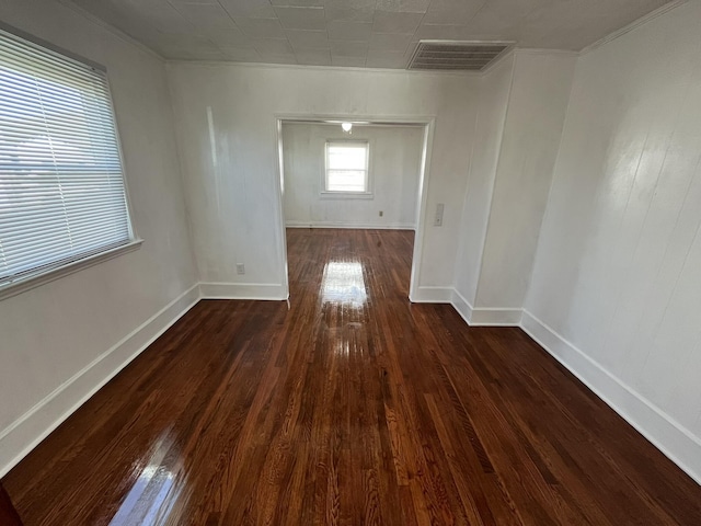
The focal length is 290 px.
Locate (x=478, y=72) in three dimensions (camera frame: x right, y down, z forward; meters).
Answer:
(1.22, -1.81, 2.74)

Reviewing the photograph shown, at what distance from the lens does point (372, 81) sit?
2.76m

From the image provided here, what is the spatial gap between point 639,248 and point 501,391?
1270 mm

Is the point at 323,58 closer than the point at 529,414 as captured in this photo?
No

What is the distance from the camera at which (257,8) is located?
1.80 metres

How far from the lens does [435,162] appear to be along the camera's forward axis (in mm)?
2971

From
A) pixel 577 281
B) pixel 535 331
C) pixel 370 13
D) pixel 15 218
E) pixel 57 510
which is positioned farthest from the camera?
pixel 535 331

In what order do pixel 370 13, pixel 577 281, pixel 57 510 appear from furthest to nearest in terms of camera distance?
pixel 577 281
pixel 370 13
pixel 57 510

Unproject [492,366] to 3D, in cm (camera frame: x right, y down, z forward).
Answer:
(114, 83, 230)

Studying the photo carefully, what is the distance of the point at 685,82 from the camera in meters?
1.57

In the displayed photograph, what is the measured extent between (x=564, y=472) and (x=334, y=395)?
4.32 ft

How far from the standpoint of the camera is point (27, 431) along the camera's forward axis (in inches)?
60.1

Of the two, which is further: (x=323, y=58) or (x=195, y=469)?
(x=323, y=58)

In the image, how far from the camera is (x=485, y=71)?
2688 millimetres

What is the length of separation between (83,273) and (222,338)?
1.13 metres

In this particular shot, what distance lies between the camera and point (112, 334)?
2100mm

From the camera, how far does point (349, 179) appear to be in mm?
7320

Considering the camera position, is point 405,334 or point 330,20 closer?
point 330,20

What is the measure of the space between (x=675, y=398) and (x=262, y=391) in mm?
2445

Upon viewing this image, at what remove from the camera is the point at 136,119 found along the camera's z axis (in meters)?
2.33

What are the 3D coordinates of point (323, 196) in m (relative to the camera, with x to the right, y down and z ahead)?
(-0.69, -1.71, 7.40)

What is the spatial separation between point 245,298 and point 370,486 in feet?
8.25

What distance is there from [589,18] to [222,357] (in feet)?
11.4
